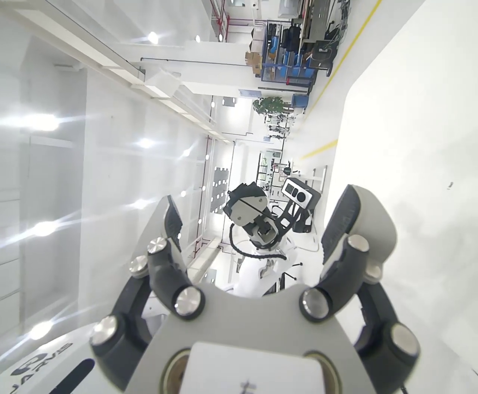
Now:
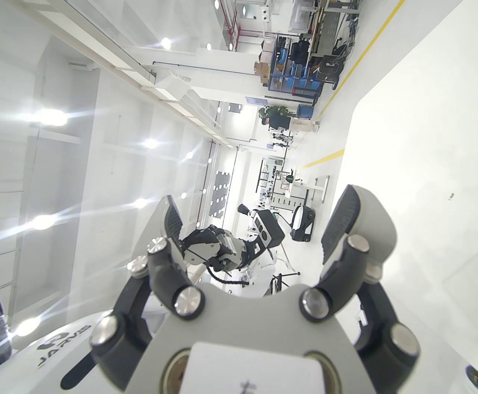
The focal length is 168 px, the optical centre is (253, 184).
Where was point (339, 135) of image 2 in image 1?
[336, 123]
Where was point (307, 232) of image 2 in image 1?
[307, 223]
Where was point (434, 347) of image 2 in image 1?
[434, 347]
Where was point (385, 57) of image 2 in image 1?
[380, 39]
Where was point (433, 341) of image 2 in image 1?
[433, 341]
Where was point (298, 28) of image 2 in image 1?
[288, 13]
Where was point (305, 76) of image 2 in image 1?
[298, 64]
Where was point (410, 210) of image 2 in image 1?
[407, 202]
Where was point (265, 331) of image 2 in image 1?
on the gripper
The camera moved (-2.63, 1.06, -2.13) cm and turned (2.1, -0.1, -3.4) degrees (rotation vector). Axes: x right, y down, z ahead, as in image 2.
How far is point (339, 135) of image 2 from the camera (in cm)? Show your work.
Match in image 1: (336, 123)
Lens distortion: small
Corrected for the turn = (336, 123) rotated by (-2.1, 0.1, 3.4) degrees = (339, 135)
Disparity in x = 339 - 339 = 0 px, too small to triangulate
Estimated depth ~ 263.9 cm
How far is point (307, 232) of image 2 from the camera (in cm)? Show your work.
Match in image 1: (307, 223)
Lens distortion: small
Corrected for the turn = (307, 223) rotated by (-2.1, 0.1, 3.4) degrees = (305, 233)
Disparity in x = 305 - 307 = -2 px, too small to triangulate
Estimated depth ~ 299.0 cm
